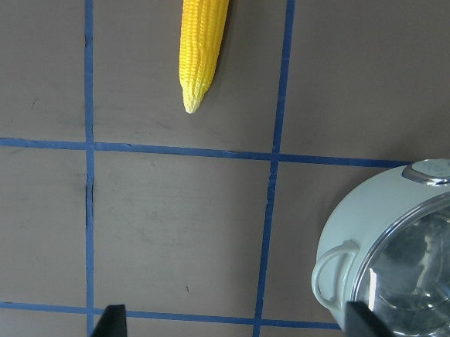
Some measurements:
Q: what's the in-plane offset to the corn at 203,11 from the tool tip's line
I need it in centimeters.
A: Just 1.4 centimeters to the left and 21.8 centimeters up.
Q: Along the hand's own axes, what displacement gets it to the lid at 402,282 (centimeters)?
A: In the gripper's frame, the offset from the fingertips to the lid at 402,282 is 22.4 centimeters to the right, 9.0 centimeters down and 25.8 centimeters forward.
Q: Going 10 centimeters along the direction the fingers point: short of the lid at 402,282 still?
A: yes
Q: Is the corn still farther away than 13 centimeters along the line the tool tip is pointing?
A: yes
